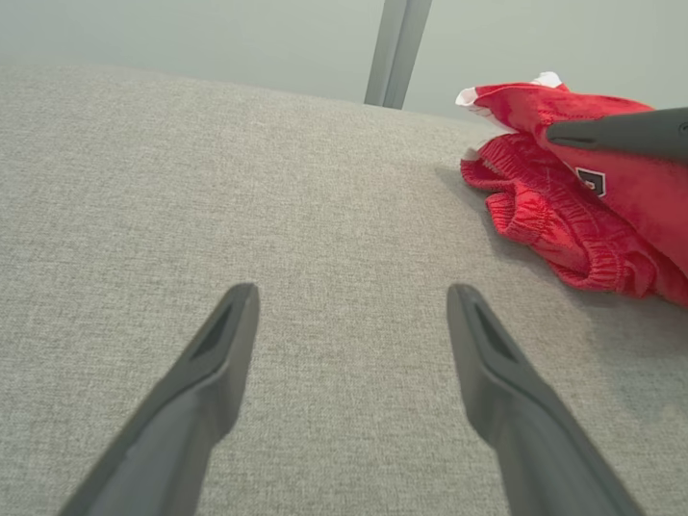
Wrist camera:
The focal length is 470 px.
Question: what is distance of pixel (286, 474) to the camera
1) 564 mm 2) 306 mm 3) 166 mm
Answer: 3) 166 mm

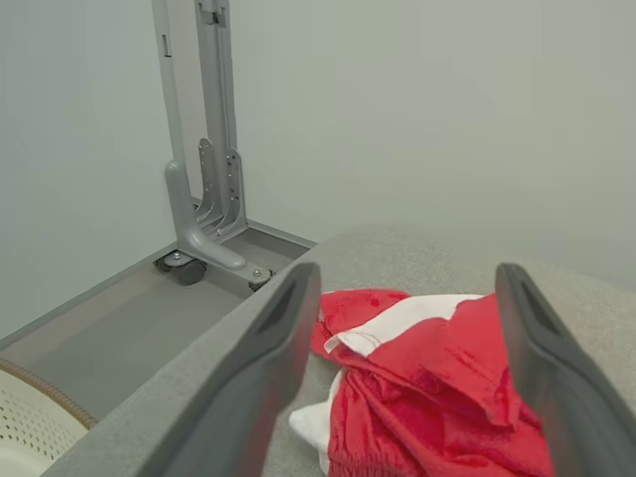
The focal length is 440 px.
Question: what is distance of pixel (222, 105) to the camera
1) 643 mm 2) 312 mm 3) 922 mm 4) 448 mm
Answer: 3) 922 mm

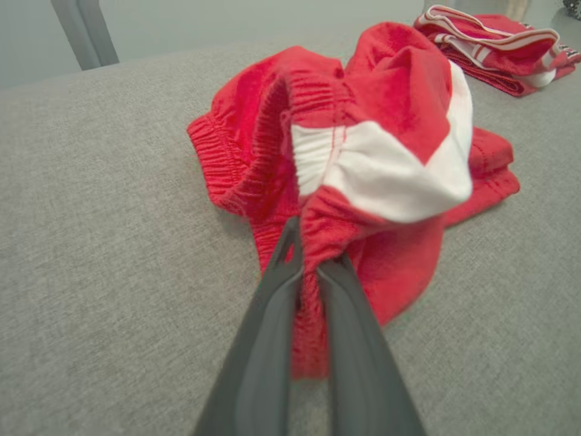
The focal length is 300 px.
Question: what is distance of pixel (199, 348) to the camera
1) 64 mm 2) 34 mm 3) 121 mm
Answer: 3) 121 mm

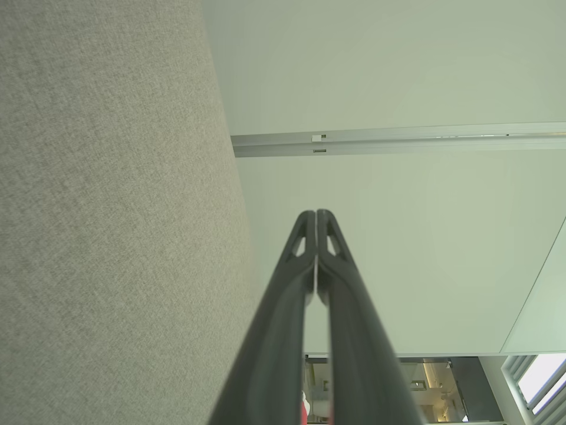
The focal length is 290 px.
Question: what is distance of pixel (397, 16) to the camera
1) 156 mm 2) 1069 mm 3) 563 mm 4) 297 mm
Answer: 3) 563 mm

